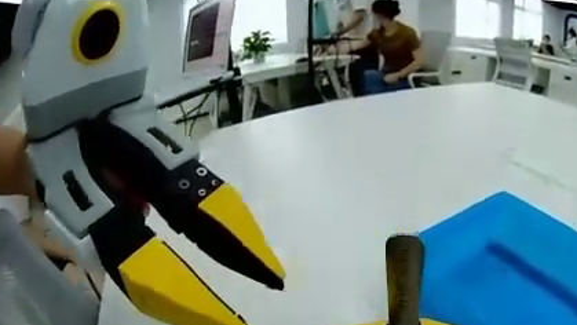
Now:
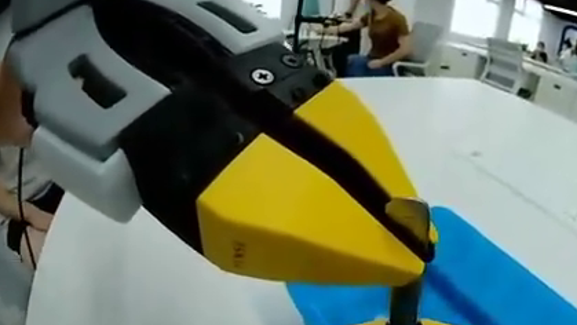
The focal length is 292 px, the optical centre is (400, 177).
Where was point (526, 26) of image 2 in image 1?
[529, 21]
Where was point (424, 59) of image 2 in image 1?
[437, 68]
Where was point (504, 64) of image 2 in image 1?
[514, 62]
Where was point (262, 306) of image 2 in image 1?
[364, 297]
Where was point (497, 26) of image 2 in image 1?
[501, 25]
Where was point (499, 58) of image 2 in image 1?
[507, 57]
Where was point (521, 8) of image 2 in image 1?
[521, 4]
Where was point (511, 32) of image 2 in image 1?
[515, 29]
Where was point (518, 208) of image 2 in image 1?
[556, 193]
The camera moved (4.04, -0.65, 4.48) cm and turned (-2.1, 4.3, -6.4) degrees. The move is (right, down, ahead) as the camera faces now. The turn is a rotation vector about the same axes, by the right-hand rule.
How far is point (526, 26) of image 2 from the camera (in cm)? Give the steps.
Same point in image 1: (529, 21)
Lens distortion: too large to triangulate
Depth by eye ≈ 519.0 cm
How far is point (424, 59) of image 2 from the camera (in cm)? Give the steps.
Same point in image 1: (437, 68)
Lens distortion: too large to triangulate
Depth by eye ≈ 210.5 cm
